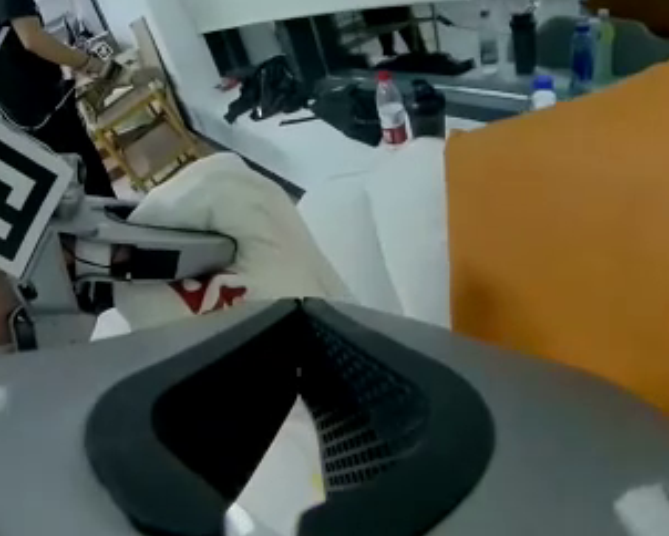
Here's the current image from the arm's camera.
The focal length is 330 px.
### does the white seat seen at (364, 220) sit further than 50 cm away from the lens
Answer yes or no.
yes

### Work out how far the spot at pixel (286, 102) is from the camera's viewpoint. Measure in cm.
122.1 cm

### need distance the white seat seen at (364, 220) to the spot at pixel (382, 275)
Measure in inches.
4.7 in

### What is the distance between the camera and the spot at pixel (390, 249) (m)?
0.652 m

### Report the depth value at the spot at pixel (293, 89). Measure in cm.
121.6 cm

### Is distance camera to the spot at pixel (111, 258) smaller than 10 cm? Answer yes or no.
no

